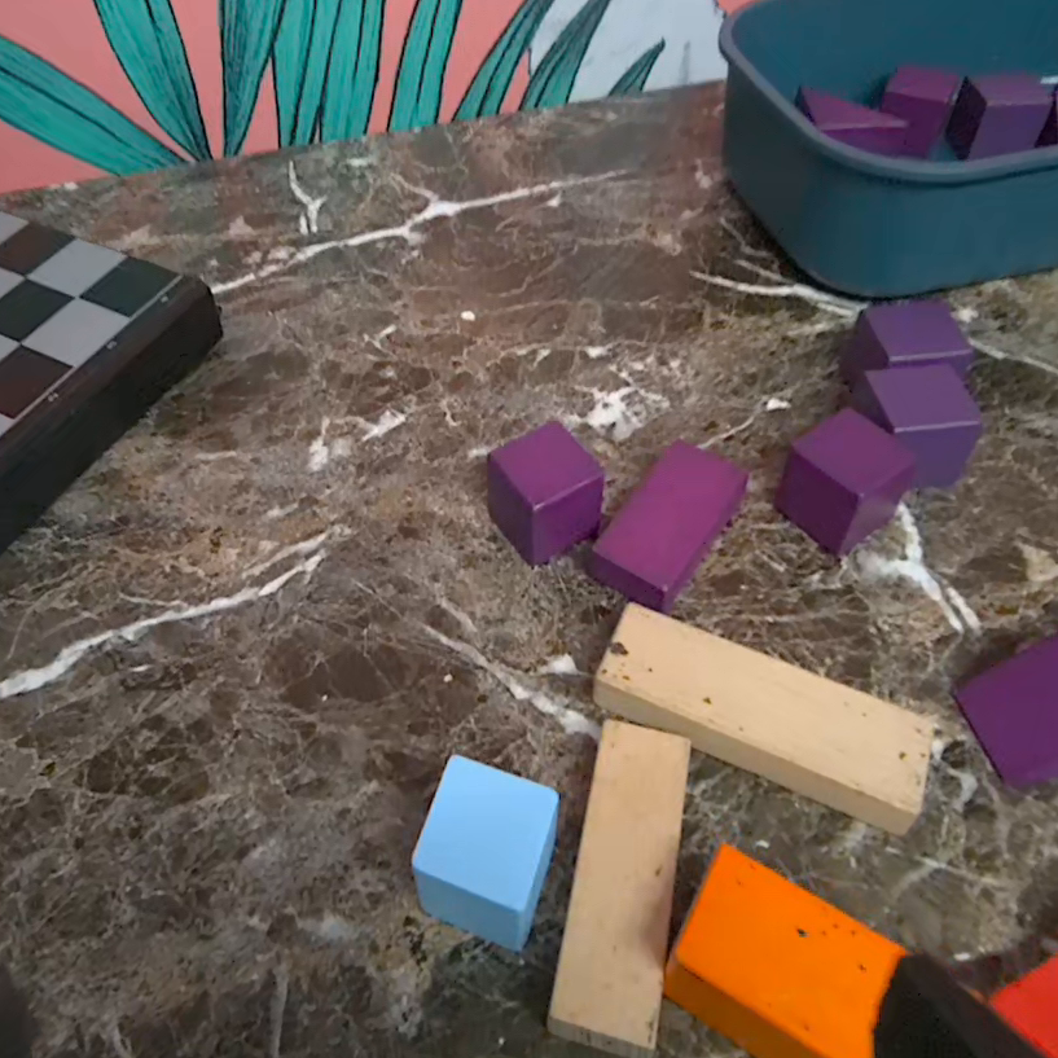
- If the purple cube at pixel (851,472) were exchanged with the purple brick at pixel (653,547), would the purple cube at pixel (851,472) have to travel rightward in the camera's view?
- No.
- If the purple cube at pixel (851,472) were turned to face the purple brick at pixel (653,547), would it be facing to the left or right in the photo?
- Left.
